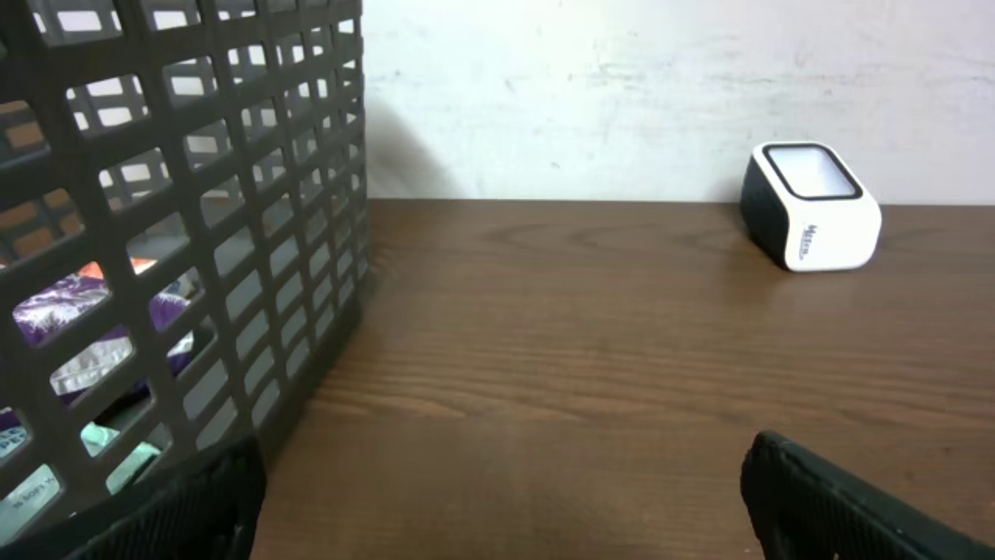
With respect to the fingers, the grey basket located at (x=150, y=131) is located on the left.
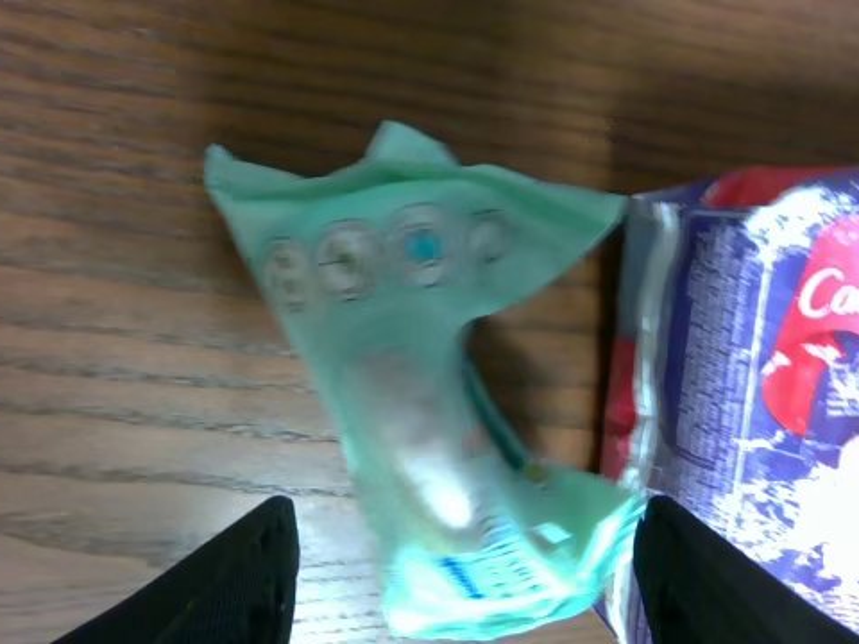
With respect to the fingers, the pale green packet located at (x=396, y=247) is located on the left.
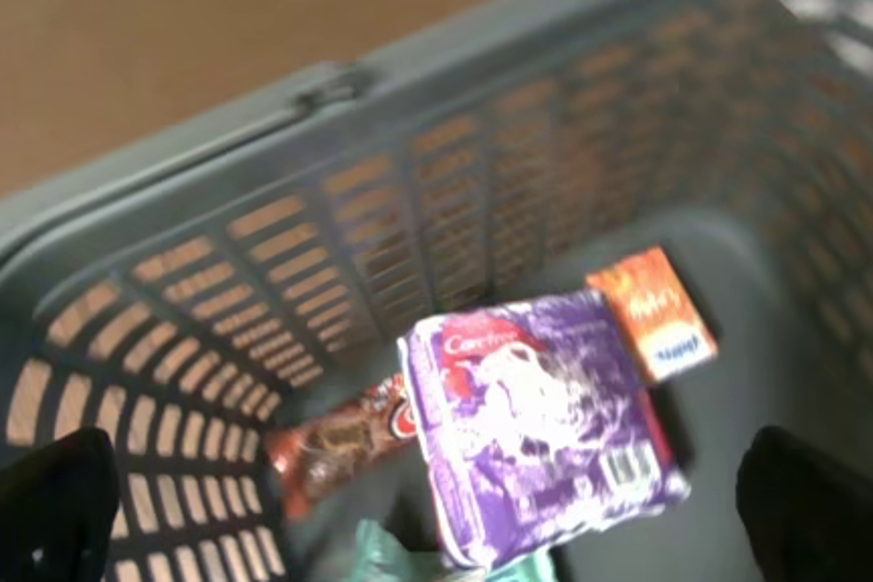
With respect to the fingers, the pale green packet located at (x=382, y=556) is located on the left.
